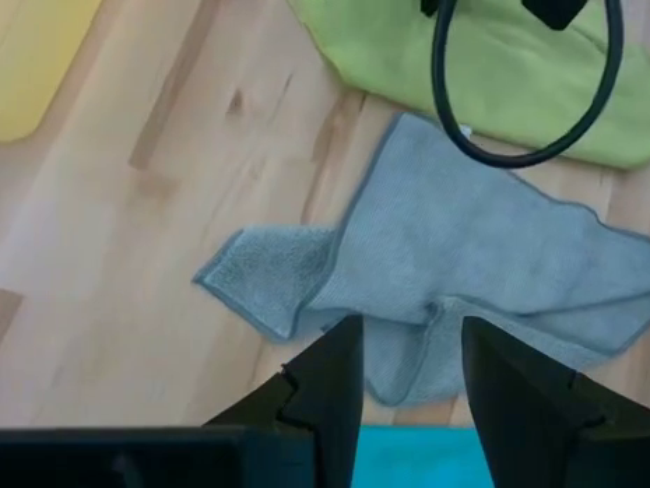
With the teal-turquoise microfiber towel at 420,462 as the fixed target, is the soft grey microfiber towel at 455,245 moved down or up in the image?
down
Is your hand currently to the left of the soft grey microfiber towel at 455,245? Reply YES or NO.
YES
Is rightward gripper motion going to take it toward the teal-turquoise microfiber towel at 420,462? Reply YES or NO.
YES
